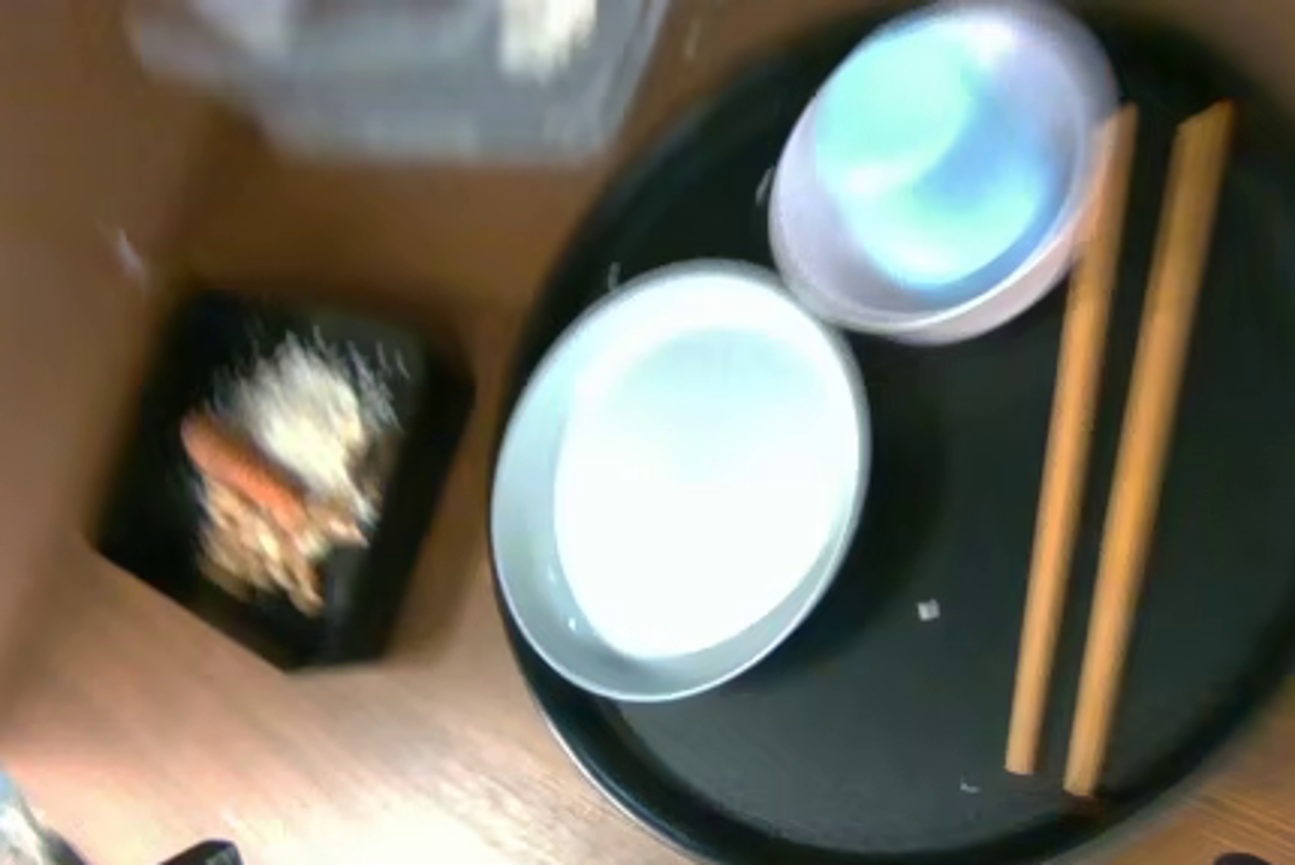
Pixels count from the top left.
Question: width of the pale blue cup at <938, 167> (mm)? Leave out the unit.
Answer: 68

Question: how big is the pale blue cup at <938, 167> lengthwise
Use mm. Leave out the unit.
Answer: 98

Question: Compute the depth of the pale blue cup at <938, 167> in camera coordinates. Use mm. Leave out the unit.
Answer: 352

